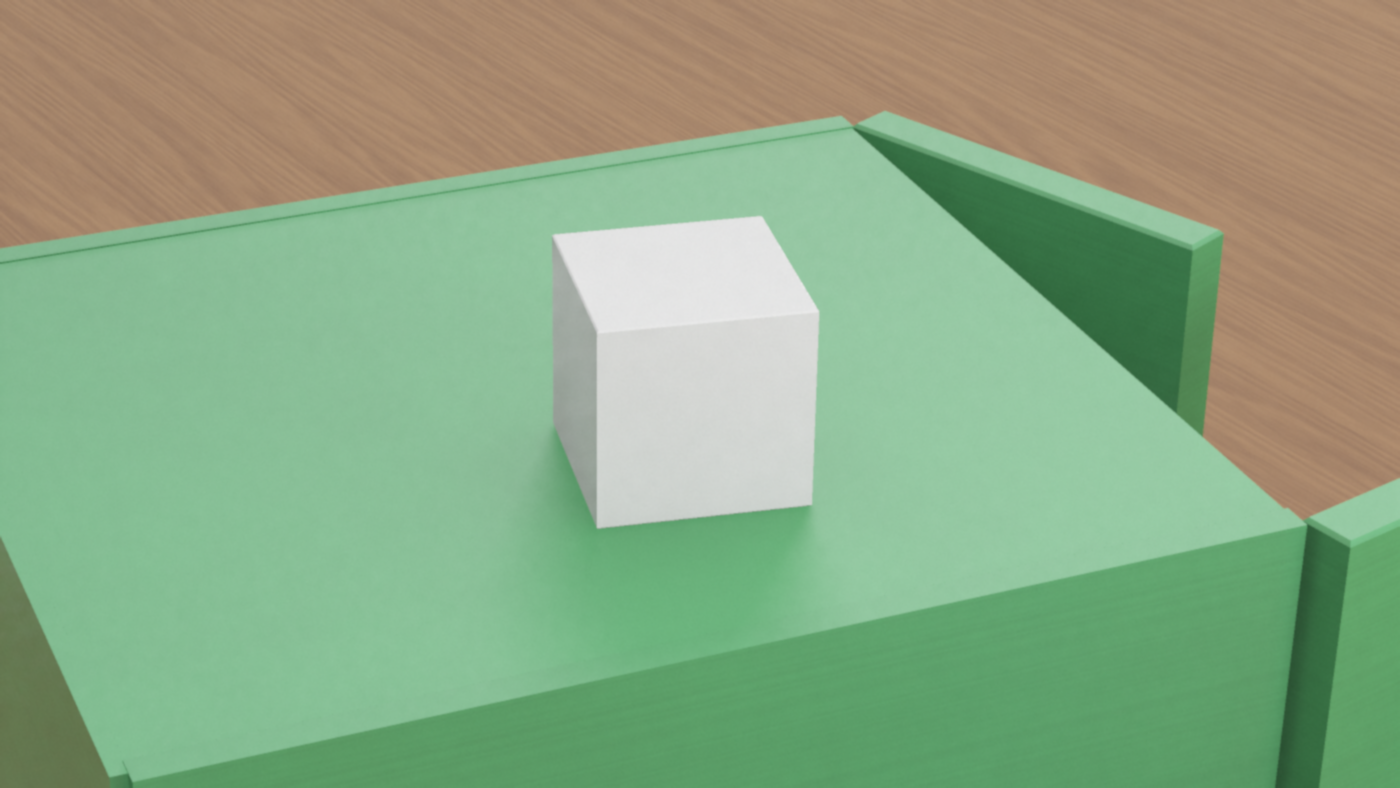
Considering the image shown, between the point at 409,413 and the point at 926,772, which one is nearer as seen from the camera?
the point at 926,772

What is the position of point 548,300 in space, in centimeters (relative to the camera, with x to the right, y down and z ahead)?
(-3.7, -2.3, 78.0)

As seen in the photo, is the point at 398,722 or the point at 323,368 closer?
the point at 398,722

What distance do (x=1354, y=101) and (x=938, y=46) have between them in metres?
0.426

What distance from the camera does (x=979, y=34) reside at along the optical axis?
132.13 inches

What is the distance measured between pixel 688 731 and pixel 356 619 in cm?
7.1

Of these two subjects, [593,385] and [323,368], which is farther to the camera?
[323,368]

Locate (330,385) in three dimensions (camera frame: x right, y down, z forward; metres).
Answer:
(-0.085, -0.002, 0.740)

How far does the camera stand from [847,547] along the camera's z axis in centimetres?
68.0

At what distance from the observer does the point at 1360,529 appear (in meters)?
0.690

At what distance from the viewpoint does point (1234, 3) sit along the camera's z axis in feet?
11.303

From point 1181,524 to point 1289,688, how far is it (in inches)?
2.02

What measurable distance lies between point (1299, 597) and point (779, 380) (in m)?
0.125

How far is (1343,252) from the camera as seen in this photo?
291.2 centimetres

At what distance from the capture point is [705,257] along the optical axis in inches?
27.32

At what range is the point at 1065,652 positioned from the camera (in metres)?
0.680

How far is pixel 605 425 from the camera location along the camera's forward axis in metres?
0.674
